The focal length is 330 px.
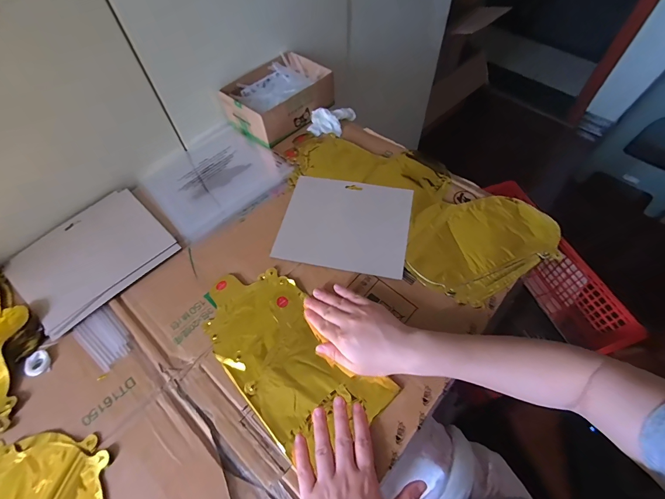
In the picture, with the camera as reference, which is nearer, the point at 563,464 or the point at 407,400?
the point at 407,400

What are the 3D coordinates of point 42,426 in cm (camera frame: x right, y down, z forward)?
(-33.6, 20.6, 38.5)

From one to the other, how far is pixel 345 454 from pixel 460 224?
35.2 cm

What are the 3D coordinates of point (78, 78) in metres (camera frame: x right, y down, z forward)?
(-0.433, -0.291, 0.564)

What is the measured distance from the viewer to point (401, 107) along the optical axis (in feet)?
4.83

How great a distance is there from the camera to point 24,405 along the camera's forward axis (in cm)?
39.7

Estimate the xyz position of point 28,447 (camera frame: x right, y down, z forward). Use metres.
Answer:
(-0.335, 0.219, 0.366)

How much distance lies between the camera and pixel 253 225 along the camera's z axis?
1.729 ft

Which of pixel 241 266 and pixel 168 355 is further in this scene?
pixel 241 266

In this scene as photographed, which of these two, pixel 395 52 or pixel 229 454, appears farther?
pixel 395 52

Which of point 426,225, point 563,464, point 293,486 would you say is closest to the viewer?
point 293,486

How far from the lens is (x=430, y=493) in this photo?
1.482 ft

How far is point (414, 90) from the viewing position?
4.520ft

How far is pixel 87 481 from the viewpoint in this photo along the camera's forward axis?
13.54 inches

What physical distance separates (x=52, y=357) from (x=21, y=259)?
0.19 metres

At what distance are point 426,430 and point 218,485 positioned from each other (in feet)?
1.01

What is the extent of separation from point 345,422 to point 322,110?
542mm

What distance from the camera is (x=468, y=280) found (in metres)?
0.47

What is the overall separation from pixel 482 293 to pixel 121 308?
1.638 feet

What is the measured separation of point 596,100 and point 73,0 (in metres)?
2.57

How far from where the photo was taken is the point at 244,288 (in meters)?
0.46

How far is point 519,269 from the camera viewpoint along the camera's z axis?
0.47 meters

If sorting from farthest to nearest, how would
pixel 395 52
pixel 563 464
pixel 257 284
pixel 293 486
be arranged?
pixel 395 52 > pixel 563 464 > pixel 257 284 > pixel 293 486
